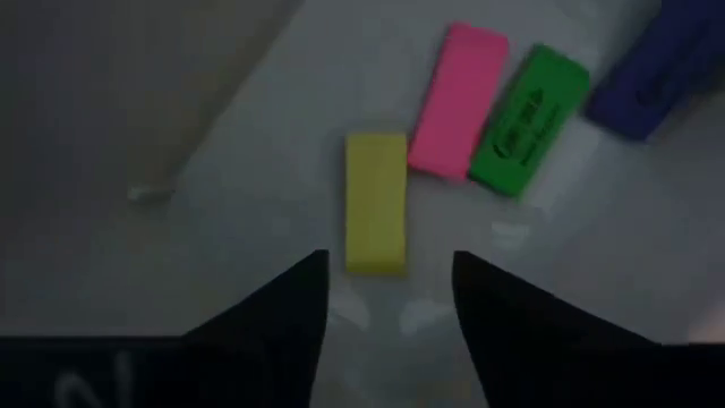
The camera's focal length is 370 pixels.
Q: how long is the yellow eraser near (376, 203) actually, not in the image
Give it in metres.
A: 0.048
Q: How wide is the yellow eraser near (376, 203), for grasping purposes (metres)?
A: 0.020
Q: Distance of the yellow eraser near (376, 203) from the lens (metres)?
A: 0.124
